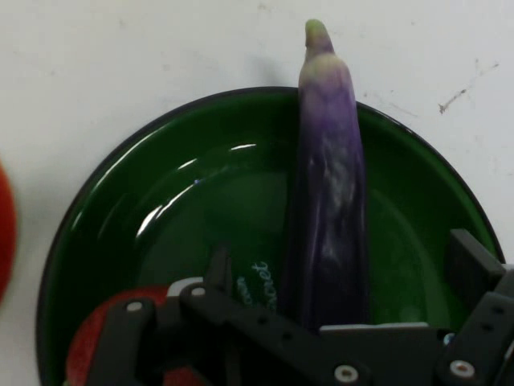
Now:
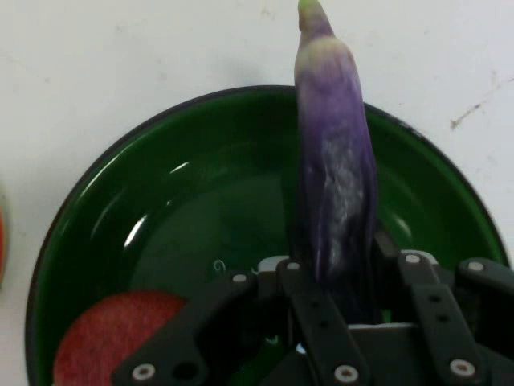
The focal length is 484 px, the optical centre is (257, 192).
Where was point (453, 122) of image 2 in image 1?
[441, 107]
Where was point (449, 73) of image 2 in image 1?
[436, 61]
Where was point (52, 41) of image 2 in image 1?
[55, 37]
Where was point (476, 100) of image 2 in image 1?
[462, 86]
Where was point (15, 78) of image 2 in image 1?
[20, 73]
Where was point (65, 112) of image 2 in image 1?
[71, 105]
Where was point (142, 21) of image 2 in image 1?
[142, 16]
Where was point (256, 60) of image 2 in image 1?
[254, 52]
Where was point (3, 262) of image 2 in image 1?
[16, 252]
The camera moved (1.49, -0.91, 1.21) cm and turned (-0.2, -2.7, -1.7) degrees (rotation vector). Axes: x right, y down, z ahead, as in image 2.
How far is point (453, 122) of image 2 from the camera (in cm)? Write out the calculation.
In image 1: (441, 107)
Lens distortion: small
With the camera's turn undone = (441, 107) rotated by (0.2, 2.7, 1.7) degrees = (470, 110)
Shift in x = 470 - 453 = 17 px
Pixels from centre = 470 - 257 = 213 px
Depth = (focal length · move right - pixels from centre · move ahead) / shift = (484 · 1.49 - 213 · 1.21) / 17 = (721.16 - 257.73) / 17 = 463.43 / 17 = 27.3 cm
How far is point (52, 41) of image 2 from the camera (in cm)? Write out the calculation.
In image 1: (55, 37)
Lens distortion: small
With the camera's turn undone = (55, 37) rotated by (0.2, 2.7, 1.7) degrees = (86, 32)
Shift in x = 86 - 52 = 34 px
Pixels from centre = 86 - 257 = -171 px
Depth = (focal length · move right - pixels from centre · move ahead) / shift = (484 · 1.49 - (-171) · 1.21) / 34 = (721.16 - (-206.91)) / 34 = 928.07 / 34 = 27.3 cm
